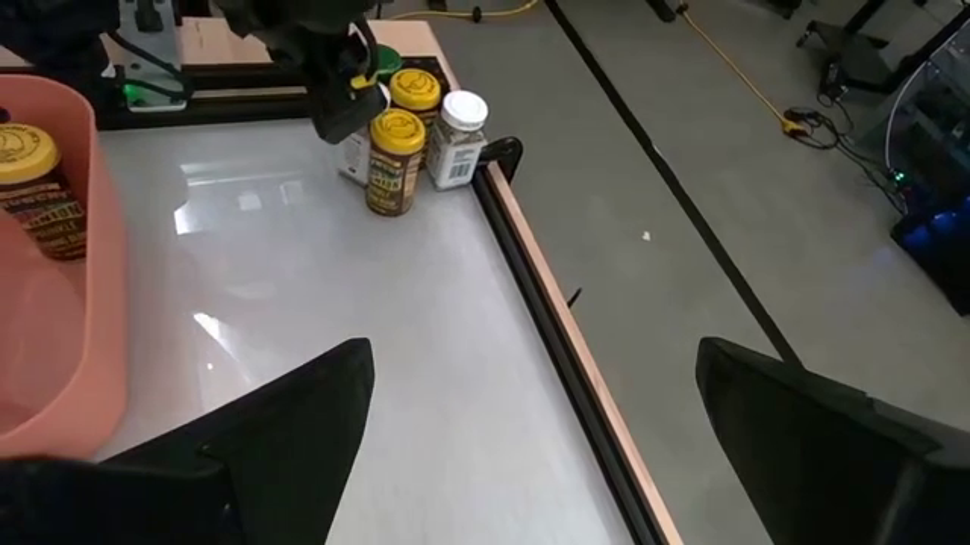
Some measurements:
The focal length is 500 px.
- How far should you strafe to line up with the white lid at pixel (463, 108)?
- Roughly 3.8 cm to the left.
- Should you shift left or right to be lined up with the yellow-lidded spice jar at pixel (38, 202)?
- Left, I think.
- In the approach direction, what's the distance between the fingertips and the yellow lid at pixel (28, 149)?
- Around 24.8 cm to go.
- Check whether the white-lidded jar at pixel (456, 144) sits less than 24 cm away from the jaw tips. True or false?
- False.
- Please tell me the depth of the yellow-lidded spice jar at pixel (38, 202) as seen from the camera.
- It's 35.8 cm away.
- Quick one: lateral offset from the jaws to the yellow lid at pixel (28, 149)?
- About 32.9 cm to the left.
